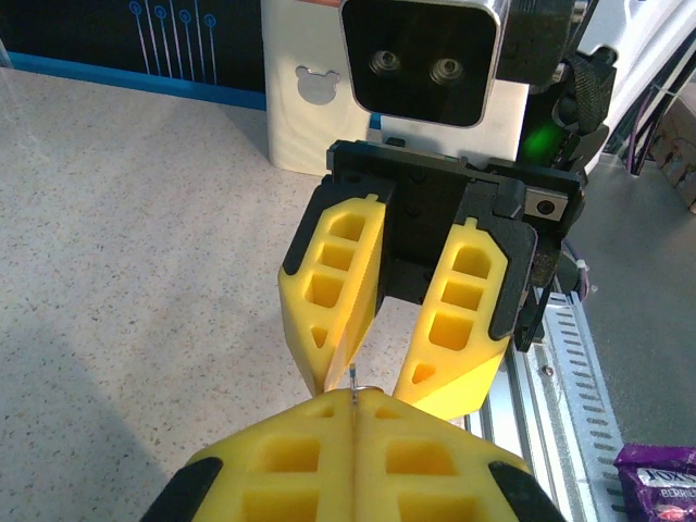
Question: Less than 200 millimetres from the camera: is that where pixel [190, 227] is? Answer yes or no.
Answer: No

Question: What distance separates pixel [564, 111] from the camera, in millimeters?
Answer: 232

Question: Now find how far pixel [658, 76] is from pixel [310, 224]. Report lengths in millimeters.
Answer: 636

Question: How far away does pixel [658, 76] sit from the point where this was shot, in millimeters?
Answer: 555

